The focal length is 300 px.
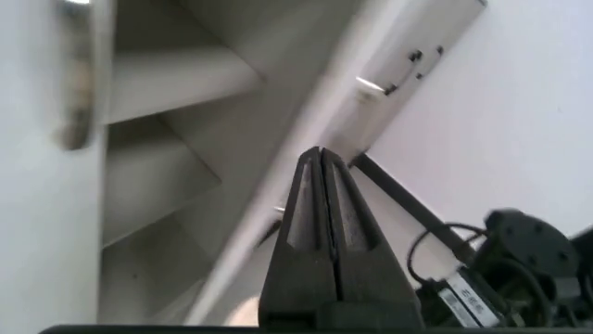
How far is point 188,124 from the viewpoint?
330 millimetres

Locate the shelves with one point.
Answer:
[176, 79]

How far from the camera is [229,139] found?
306 millimetres

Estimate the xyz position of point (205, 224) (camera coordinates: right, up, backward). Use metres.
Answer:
(-0.115, -0.068, -0.383)

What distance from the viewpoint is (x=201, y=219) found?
1.250 feet

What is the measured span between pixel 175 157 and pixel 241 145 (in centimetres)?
8.0

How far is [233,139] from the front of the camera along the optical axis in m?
0.30

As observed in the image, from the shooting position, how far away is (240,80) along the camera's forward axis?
0.913ft

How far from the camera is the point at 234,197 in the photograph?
1.089 feet

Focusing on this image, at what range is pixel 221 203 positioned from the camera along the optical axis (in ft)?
1.13

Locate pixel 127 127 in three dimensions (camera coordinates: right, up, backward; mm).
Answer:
(-186, 48, -331)

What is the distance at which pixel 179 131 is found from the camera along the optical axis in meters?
0.34
